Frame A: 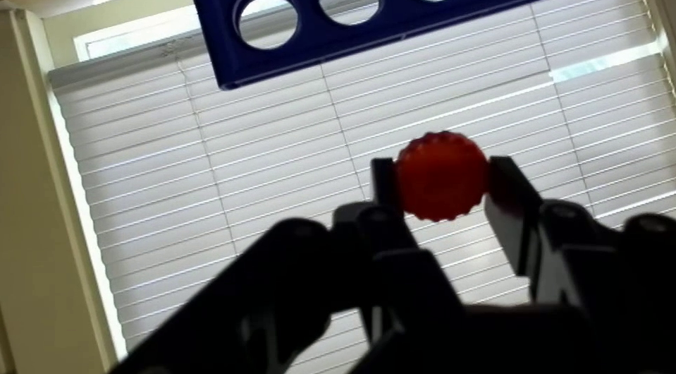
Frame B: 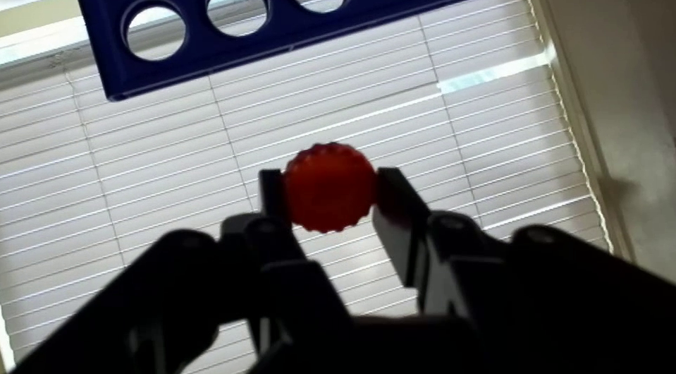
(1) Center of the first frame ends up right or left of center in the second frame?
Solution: left
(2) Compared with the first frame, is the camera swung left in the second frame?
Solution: no
